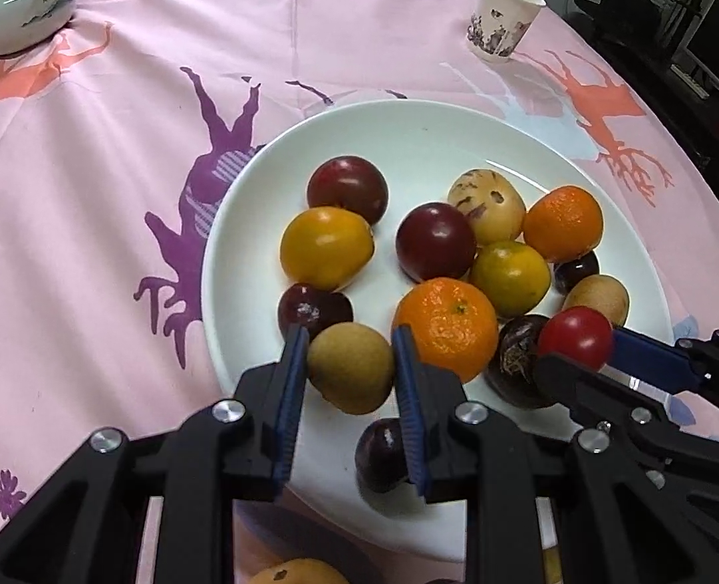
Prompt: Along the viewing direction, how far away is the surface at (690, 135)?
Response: Around 27.3 in.

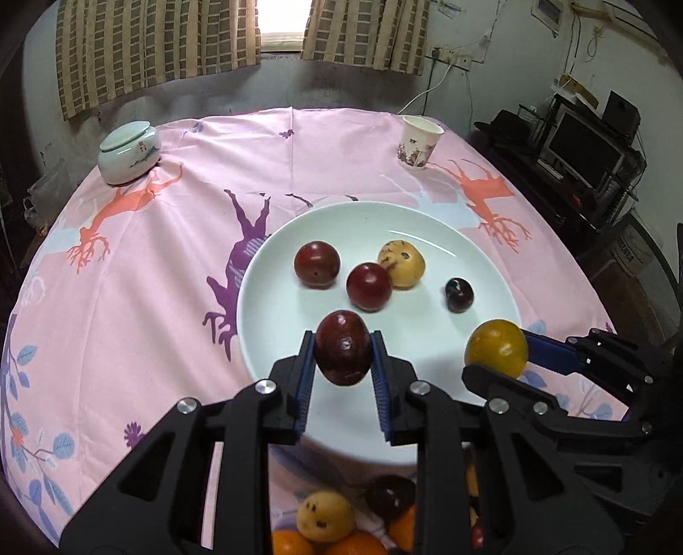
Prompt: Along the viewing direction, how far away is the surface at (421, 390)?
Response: Around 2.9 in.

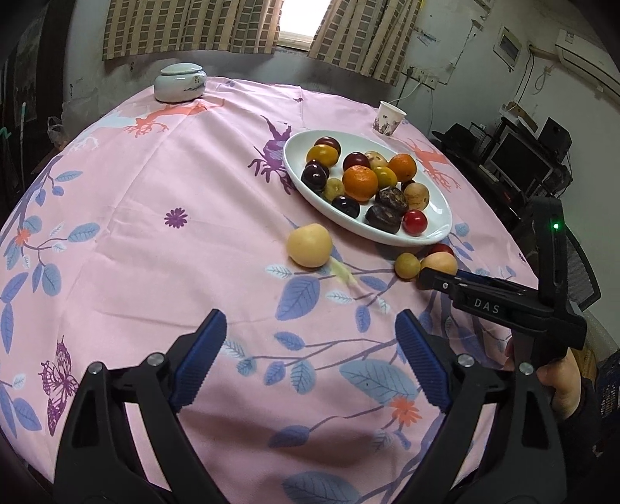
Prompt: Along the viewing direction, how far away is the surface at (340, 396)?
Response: Around 5.6 in.

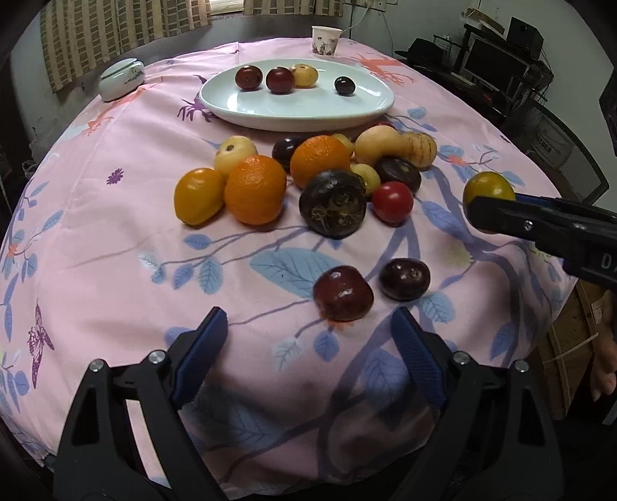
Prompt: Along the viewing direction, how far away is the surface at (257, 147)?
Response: Around 8.4 in.

